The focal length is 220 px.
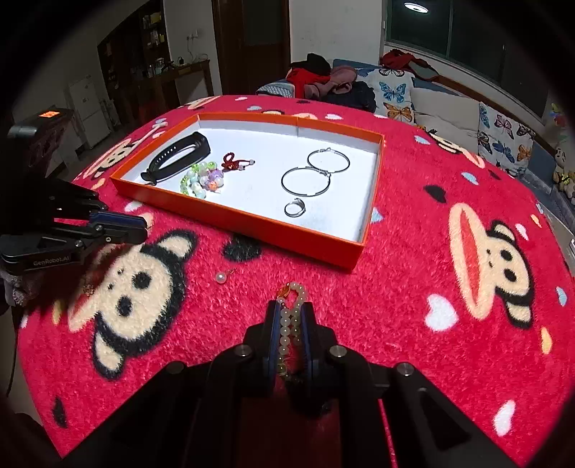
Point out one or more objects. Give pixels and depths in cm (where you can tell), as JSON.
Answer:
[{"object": "cream pearl bracelet", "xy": [292, 317]}, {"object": "red fleece blanket", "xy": [395, 288], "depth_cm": 13.4}]

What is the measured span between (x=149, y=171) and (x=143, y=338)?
0.176m

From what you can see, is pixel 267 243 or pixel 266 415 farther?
pixel 267 243

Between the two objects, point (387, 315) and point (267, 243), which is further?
point (267, 243)

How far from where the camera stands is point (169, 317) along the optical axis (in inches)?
4.78

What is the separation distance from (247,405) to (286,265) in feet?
0.299

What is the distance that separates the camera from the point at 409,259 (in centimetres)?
14.9

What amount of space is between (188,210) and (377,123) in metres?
0.318

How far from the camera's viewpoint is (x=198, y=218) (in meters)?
0.167

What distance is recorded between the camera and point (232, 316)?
0.123m

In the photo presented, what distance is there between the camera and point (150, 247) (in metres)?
0.156

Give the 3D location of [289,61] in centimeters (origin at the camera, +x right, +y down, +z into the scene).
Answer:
(0.6, -156.9, 135.7)

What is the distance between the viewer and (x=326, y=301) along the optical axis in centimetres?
13.1

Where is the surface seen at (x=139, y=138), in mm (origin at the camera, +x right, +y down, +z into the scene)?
(-295, -220, 325)

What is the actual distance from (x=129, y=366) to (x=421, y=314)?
0.192m

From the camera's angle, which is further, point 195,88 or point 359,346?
point 195,88

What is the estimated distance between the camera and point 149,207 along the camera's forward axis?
186mm

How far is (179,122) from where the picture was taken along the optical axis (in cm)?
34.6
